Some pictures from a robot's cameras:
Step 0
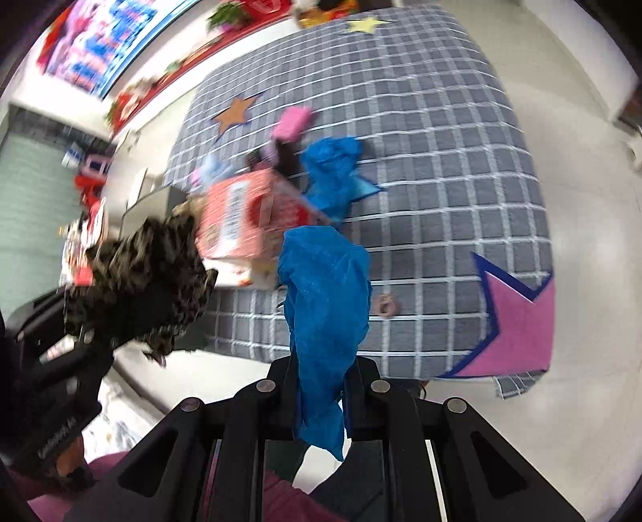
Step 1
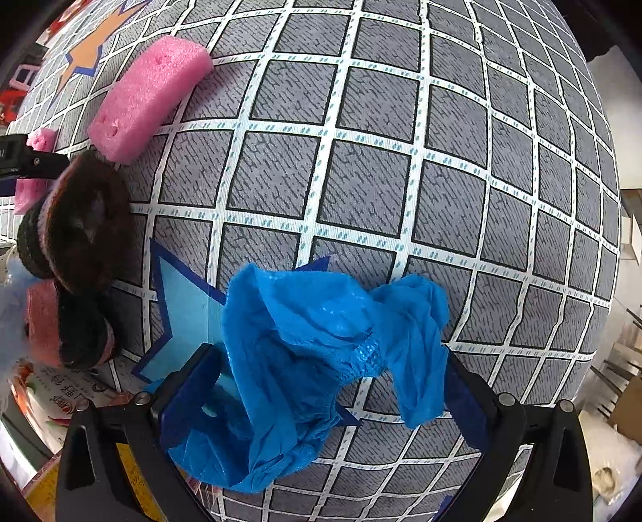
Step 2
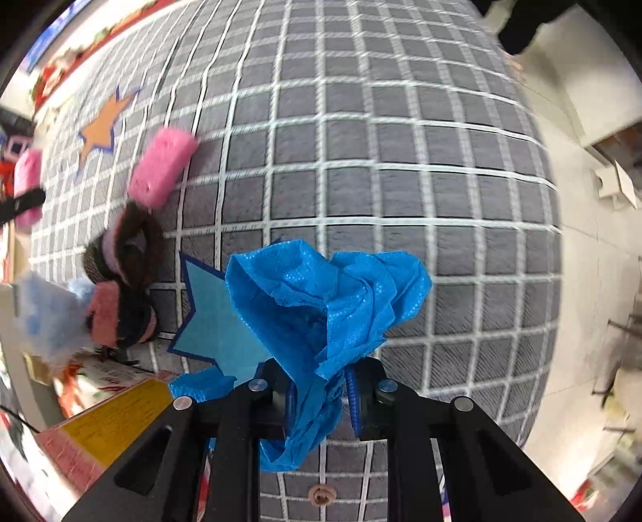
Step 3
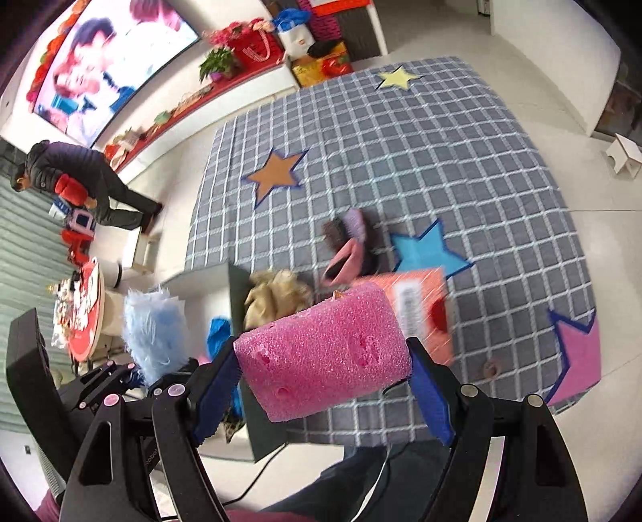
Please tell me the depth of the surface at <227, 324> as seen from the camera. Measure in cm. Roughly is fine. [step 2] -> 17 cm.
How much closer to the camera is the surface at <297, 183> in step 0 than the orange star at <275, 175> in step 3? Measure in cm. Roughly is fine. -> 11 cm.
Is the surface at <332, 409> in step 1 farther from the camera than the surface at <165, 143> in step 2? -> No.
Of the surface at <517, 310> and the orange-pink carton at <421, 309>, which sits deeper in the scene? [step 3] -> The surface at <517, 310>.
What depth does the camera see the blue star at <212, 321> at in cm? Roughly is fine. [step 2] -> 17 cm.
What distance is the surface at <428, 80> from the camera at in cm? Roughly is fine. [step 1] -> 8 cm.
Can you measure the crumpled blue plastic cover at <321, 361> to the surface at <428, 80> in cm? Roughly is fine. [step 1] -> 13 cm.
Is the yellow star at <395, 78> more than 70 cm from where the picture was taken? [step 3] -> No.
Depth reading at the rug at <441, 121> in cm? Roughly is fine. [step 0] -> 28 cm.
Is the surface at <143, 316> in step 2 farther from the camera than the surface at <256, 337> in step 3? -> Yes.
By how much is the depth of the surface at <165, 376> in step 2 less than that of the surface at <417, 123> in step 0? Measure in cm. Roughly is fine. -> 12 cm.
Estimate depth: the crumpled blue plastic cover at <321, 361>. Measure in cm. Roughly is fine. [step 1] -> 9 cm.
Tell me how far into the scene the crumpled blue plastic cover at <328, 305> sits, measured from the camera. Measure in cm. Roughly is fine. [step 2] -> 9 cm.
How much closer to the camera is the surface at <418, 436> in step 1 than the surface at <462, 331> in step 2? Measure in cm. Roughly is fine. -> 5 cm.
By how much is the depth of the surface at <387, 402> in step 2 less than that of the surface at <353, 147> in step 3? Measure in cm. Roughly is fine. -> 35 cm.
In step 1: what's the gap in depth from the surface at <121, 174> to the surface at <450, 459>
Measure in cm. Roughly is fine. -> 2 cm.
